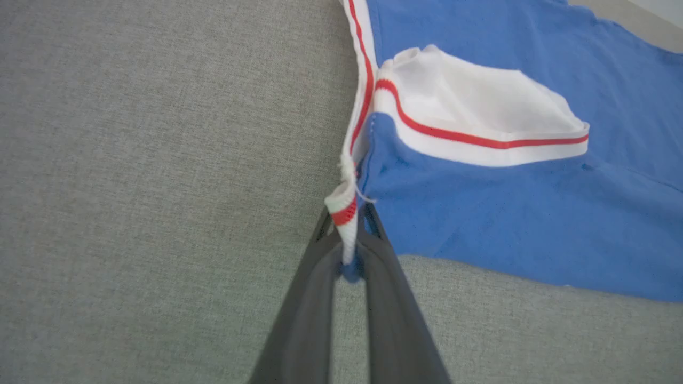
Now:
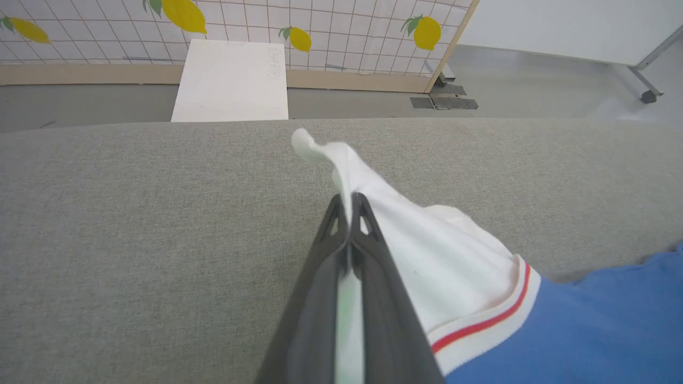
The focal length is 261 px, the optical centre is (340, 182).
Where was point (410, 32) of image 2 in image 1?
out of view
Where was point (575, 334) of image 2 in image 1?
[616, 91]
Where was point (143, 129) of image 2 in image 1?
out of view
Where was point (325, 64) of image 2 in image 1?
out of view
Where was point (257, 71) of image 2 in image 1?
out of view
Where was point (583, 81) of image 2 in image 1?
out of view
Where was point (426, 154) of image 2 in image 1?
out of view
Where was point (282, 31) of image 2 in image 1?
out of view
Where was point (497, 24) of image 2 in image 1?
out of view
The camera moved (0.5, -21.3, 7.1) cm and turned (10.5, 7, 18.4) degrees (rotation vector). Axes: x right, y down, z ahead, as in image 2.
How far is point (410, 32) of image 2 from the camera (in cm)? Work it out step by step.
Same point in image 1: out of view, so can't triangulate
Depth by eye: about 68.4 cm
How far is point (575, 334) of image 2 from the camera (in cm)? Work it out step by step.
Same point in image 1: (616, 91)
Lens distortion: too large to triangulate
Depth by eye: about 18.0 cm
